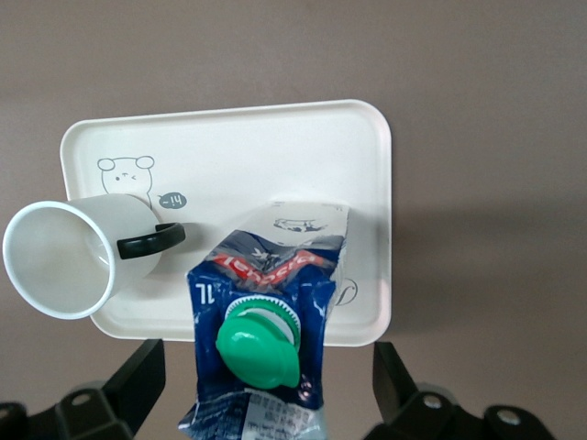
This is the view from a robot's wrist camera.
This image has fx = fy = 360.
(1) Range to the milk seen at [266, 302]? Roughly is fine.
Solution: 0.14 m
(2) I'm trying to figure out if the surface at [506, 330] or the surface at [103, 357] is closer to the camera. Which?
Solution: the surface at [506, 330]
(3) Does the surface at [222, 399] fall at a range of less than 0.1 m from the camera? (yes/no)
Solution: no
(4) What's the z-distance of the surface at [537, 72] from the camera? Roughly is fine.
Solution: 0.27 m
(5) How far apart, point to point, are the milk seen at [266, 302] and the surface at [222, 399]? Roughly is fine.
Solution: 0.04 m
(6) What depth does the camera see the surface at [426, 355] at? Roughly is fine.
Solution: 0.33 m
